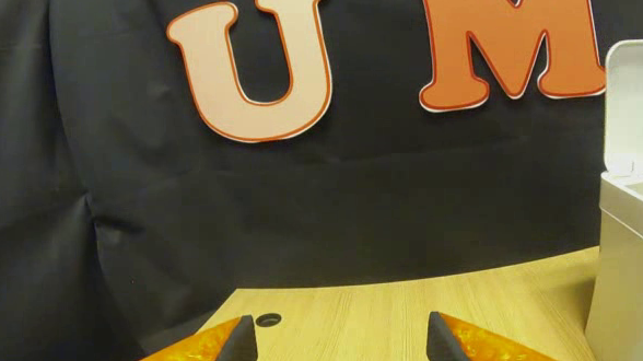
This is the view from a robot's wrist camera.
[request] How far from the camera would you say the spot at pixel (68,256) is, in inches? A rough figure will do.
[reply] 22
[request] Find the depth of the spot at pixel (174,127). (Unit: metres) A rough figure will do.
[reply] 0.63
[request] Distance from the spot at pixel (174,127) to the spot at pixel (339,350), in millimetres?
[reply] 546
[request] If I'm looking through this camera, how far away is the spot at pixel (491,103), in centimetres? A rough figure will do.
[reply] 49
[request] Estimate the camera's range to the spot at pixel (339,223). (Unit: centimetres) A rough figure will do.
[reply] 63
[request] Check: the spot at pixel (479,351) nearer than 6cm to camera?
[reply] No.
